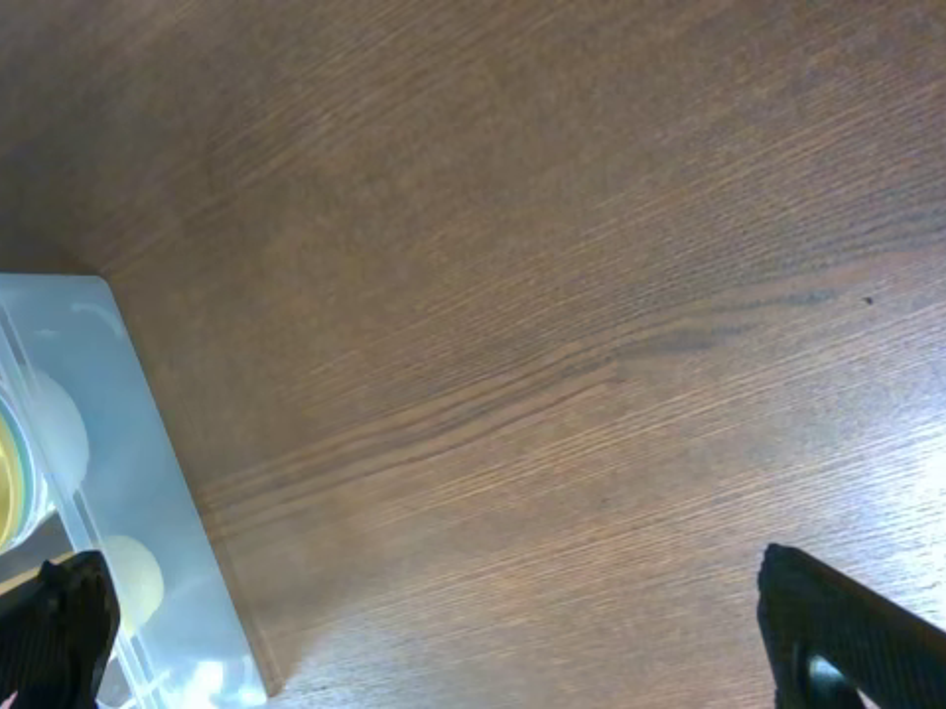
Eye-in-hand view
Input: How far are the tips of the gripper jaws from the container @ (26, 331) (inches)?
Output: It measures 11.5 in.
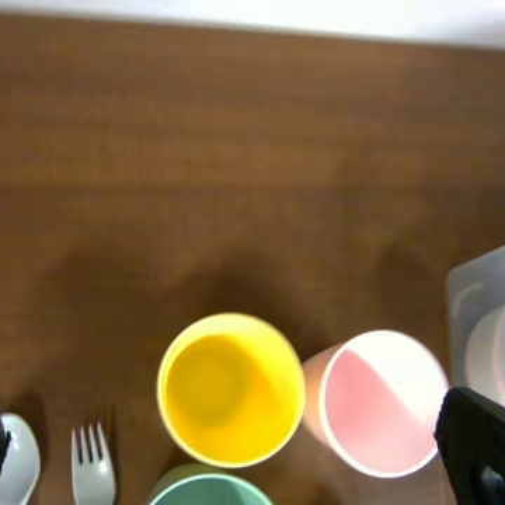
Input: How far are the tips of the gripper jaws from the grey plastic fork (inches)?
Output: It measures 9.3 in.
